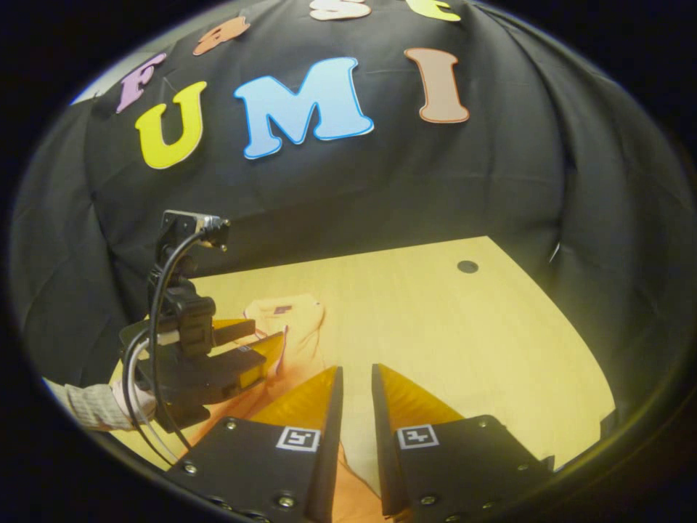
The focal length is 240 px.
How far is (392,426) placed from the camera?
74mm

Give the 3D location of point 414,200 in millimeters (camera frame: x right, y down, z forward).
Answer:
(181, -192, 602)

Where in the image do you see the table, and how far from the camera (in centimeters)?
(442, 320), 39.1 centimeters

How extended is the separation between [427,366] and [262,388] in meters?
0.263

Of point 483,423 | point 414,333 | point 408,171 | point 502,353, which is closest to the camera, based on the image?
point 483,423

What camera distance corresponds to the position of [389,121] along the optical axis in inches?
18.80

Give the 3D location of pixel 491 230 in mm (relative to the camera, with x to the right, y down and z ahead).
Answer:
(449, -114, 634)

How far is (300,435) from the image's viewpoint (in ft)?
0.209

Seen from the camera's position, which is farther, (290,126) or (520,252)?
(520,252)

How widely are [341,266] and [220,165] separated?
48.7cm

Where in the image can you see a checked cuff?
[86,407]

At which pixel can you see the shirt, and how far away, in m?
(298, 327), 0.431 m

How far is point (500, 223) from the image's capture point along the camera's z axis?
61.3 cm

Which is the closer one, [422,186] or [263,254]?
[422,186]

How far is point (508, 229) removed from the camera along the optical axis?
0.621m

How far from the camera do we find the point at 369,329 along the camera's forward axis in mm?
411

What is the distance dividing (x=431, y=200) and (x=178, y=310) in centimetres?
62.8

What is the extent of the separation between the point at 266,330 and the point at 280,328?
3.7 centimetres

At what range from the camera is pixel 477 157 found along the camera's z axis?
0.504 m

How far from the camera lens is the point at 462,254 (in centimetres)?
57.9
